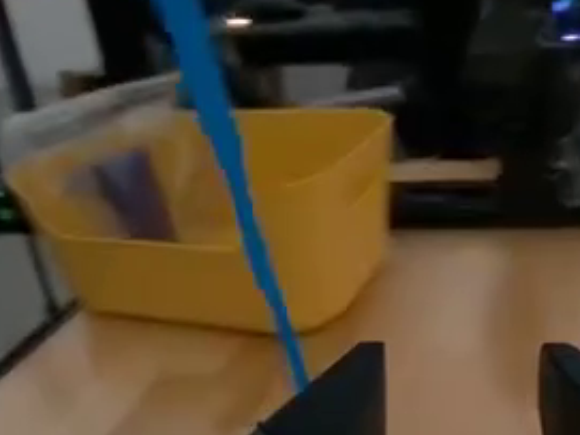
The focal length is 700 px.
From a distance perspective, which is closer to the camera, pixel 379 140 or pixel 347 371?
pixel 347 371

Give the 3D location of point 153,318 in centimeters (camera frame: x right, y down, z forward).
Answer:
(-10.2, 7.8, 55.0)

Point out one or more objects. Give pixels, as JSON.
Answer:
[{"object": "strip", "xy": [212, 97]}]

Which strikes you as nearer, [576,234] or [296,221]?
[296,221]

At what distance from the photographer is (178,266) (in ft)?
1.65

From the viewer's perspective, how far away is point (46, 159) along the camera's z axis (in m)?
0.59

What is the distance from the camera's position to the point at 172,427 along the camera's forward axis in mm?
429

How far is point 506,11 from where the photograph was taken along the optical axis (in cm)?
54.8

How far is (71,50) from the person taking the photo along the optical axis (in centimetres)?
375.5

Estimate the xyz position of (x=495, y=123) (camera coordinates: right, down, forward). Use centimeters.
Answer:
(17.8, -8.1, 58.4)

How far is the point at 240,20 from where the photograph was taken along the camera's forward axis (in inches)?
42.96

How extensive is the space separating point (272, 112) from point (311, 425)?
55.1cm

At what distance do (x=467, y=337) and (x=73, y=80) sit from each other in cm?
283.7

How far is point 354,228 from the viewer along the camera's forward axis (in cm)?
50.1

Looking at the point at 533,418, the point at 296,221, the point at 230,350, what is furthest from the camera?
the point at 230,350

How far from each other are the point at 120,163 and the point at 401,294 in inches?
10.56

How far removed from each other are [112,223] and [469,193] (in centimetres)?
32.3

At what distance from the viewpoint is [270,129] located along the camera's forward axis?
61.6 cm
